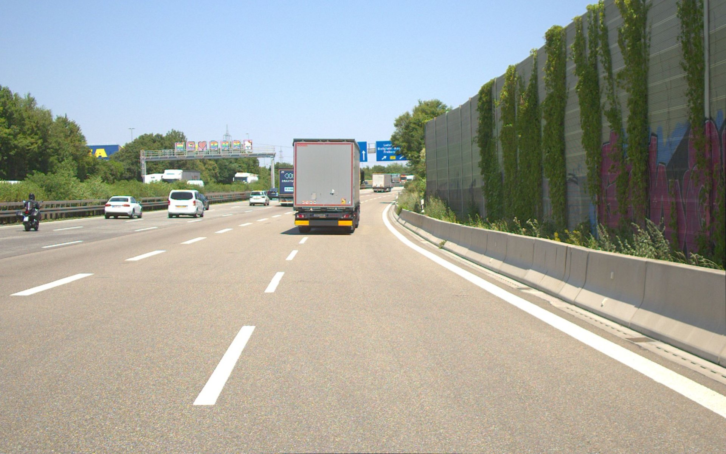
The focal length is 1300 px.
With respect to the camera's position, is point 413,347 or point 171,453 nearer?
point 171,453

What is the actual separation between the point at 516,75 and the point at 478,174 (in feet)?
48.1

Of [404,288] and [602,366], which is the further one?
[404,288]

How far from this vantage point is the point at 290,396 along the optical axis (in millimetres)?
10189

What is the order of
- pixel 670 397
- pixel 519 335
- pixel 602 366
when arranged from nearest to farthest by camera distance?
pixel 670 397 → pixel 602 366 → pixel 519 335

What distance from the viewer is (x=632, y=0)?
25.1m

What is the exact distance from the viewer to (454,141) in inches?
2410

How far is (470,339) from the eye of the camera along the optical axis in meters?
14.4

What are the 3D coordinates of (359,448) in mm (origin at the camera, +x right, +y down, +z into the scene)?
(-11, 1385, 7990)

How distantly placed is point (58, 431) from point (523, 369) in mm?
4807

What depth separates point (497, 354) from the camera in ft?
43.1

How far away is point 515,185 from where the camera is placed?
1596 inches

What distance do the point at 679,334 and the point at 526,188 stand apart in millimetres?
25223

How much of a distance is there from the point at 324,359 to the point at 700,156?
10144 mm

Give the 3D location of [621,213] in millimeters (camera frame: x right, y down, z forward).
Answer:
(5339, -190, 26573)

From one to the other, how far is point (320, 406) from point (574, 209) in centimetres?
2213

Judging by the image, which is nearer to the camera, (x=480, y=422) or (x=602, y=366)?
(x=480, y=422)

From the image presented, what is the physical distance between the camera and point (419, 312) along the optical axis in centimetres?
1797

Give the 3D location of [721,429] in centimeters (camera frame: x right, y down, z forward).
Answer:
(243, 139, 874)

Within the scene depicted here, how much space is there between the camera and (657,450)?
26.4 feet

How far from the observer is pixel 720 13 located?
1934cm

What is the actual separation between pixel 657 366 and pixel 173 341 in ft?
17.1

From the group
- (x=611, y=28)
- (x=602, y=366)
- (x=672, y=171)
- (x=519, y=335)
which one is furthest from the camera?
(x=611, y=28)
